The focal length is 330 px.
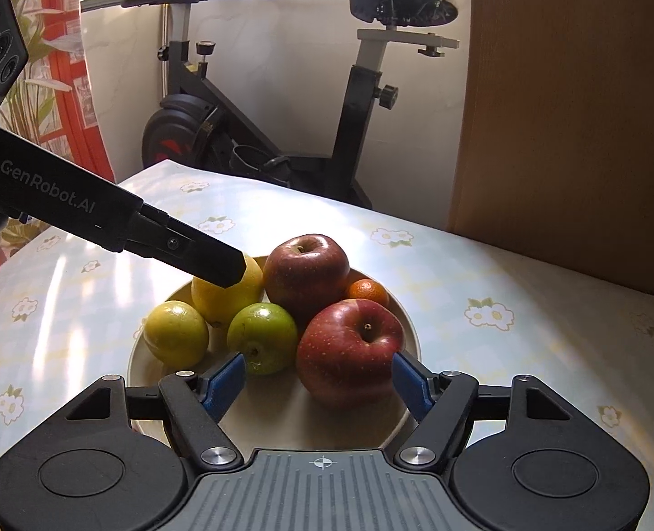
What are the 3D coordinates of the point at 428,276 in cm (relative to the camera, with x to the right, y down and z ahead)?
(9.7, 1.0, 31.3)

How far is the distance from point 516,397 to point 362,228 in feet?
1.037

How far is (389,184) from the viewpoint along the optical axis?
111.1 centimetres

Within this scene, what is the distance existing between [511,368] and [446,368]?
5.5 centimetres

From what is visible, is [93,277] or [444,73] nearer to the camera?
[93,277]

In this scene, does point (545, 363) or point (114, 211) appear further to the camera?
point (545, 363)

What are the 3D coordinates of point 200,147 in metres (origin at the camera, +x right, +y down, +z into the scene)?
(-0.372, -0.351, 0.906)

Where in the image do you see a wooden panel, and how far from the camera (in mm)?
[575, 111], 252 mm

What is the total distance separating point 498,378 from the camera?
0.218m

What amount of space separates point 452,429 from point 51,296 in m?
0.413

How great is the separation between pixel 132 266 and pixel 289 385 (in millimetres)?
235

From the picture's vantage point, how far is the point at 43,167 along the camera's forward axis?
11.9 centimetres

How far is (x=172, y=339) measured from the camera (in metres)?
0.206

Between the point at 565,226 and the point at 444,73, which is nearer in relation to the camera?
the point at 565,226

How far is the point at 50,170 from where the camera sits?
12.3 cm

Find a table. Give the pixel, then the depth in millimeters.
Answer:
(538, 287), 295 millimeters

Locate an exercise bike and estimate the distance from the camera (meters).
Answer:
(357,93), 0.675 meters

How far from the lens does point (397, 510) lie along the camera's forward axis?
41 mm

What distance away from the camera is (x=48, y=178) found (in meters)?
0.124

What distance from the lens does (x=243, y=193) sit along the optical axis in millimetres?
458

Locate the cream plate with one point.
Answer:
[407, 324]

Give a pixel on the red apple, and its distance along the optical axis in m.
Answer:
(350, 351), 0.169 m
